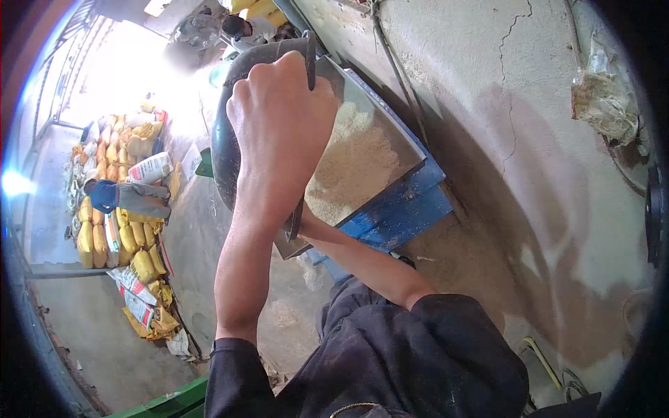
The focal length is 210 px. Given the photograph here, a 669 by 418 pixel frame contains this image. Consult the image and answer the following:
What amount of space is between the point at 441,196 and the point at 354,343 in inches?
21.88

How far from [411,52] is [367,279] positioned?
2.570ft

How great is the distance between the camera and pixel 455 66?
44.8cm

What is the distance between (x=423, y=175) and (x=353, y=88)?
0.372 meters

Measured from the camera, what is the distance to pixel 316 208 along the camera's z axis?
587 mm

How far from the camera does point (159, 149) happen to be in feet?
8.839

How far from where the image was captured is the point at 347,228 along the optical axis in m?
0.783

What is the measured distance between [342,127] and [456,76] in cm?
41.2

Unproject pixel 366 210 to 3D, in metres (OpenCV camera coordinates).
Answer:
(0.111, -0.013, 0.756)

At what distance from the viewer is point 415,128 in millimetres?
1124

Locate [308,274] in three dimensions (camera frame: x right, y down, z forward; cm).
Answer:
(-22.0, 49.8, 169.6)

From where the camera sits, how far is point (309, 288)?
1.689m

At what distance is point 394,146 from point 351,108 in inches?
7.30

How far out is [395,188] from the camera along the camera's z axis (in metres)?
0.714

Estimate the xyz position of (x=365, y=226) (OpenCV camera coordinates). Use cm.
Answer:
(10.7, 4.7, 75.9)

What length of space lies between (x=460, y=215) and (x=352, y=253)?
1209 mm

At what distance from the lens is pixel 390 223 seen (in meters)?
0.732

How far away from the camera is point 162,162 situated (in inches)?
98.84
